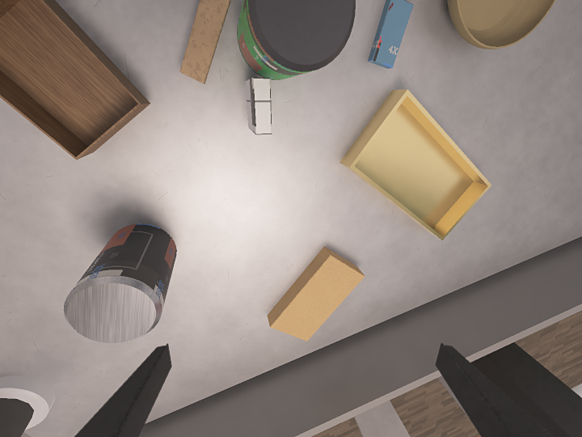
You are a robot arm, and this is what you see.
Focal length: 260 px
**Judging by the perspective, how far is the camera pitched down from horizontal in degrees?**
62

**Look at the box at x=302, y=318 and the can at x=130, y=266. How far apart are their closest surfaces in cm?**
16.7

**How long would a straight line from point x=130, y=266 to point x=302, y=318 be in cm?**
25.8

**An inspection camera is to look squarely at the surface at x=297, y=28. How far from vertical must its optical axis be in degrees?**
0

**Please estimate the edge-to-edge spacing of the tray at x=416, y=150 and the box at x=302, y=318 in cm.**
10.8

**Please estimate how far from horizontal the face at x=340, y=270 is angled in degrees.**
0

